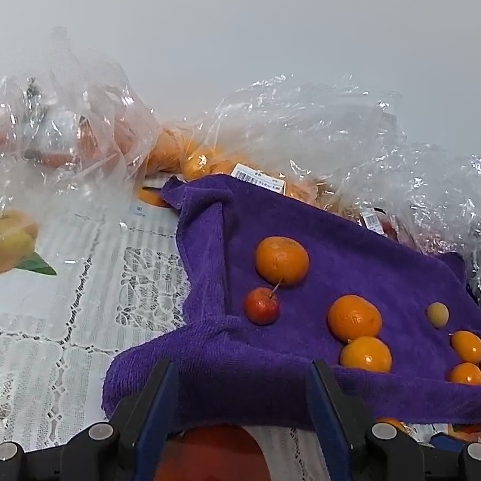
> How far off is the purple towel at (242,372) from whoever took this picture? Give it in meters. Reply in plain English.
Along the camera's viewing axis, the purple towel at (242,372) is 0.145 meters out.
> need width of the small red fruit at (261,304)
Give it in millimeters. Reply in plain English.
To fit around the small red fruit at (261,304), the fingers should spread 23 millimeters.
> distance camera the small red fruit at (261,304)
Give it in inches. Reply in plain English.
Relative to the camera, the small red fruit at (261,304) sits at a depth of 8.1 inches.
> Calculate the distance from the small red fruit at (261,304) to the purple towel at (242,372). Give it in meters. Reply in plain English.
Measured in 3D, the distance from the small red fruit at (261,304) to the purple towel at (242,372) is 0.068 meters.
